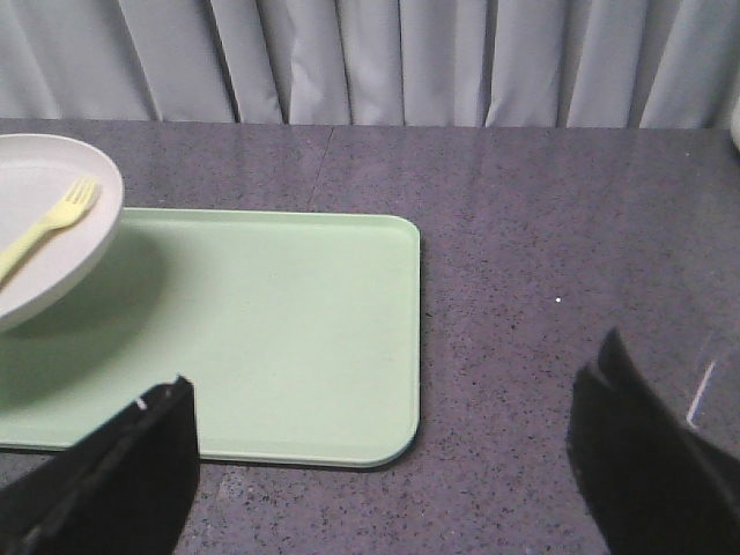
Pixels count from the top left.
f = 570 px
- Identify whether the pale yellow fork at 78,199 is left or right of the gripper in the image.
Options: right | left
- left
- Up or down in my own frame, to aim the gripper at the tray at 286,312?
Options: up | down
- down
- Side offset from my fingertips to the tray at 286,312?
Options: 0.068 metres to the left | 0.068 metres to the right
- 0.068 metres to the left
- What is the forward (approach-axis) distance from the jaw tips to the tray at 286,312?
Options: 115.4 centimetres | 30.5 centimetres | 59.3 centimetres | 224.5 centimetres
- 30.5 centimetres
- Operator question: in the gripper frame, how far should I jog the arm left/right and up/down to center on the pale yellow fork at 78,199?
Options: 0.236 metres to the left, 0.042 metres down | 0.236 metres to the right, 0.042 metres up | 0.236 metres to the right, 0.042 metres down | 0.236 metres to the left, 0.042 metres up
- 0.236 metres to the left, 0.042 metres down
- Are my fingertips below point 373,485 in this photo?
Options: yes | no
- no
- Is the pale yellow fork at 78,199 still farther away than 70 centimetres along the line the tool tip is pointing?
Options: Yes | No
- No
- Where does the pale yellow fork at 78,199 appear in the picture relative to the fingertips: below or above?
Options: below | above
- above
